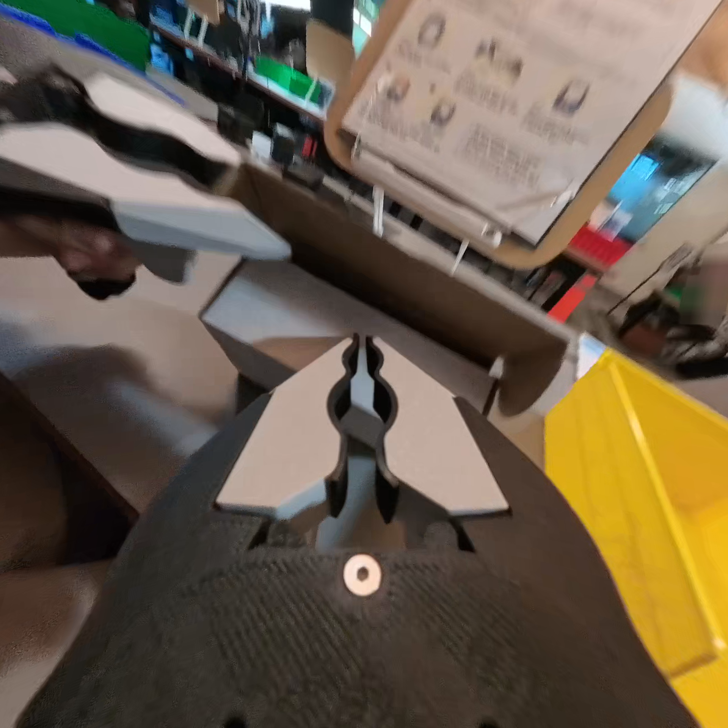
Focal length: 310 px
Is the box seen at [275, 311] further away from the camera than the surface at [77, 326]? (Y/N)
N.
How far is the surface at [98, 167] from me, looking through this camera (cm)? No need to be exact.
11 centimetres.
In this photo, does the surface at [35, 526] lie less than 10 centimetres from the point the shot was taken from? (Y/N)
N.
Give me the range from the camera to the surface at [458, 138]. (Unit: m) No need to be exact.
0.35 metres.
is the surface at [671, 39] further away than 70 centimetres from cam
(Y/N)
N.
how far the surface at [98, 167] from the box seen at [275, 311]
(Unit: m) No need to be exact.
0.08 metres.
